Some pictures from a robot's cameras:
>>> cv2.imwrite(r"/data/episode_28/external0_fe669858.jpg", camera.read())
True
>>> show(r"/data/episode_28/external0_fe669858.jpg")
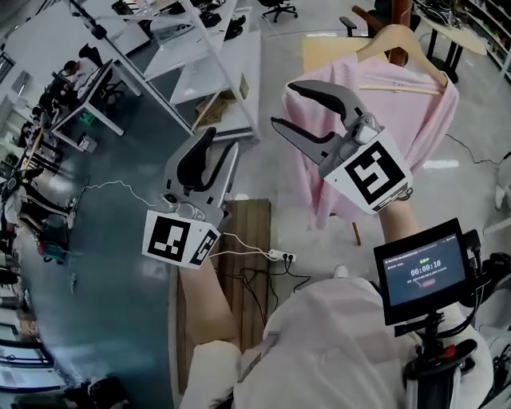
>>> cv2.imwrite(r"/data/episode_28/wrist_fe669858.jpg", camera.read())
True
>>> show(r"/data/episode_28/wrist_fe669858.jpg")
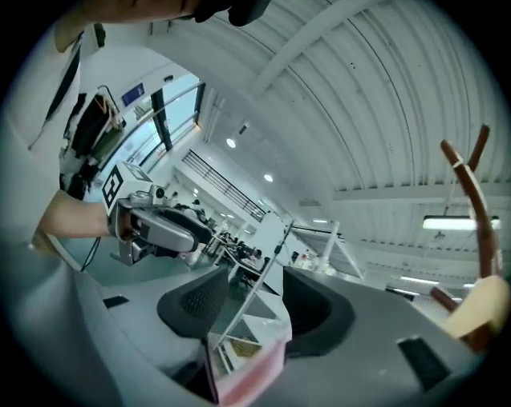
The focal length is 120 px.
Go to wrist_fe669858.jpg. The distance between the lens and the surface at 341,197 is 1.9 meters.
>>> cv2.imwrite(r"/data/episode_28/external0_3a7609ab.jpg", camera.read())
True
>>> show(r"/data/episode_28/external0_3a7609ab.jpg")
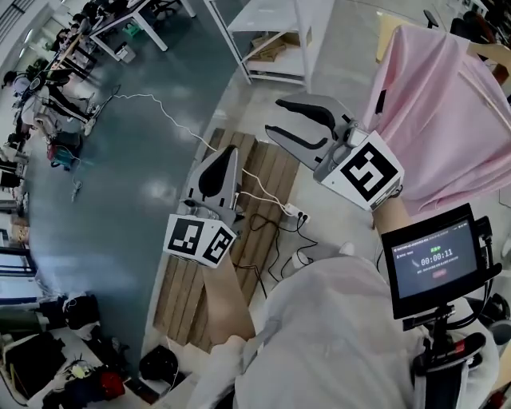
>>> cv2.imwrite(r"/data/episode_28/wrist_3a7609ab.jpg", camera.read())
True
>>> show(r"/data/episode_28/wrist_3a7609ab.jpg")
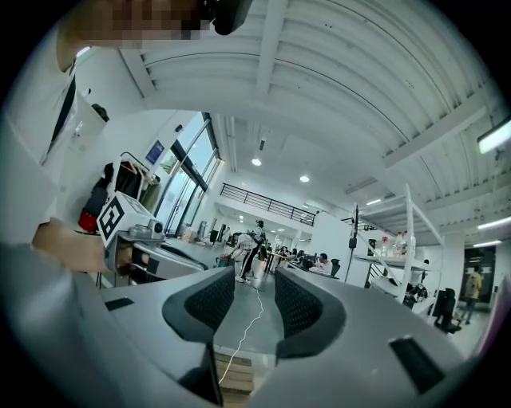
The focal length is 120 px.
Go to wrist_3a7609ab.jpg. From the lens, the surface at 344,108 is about 1.0 meters away.
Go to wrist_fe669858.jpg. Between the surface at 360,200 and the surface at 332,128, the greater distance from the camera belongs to the surface at 360,200.
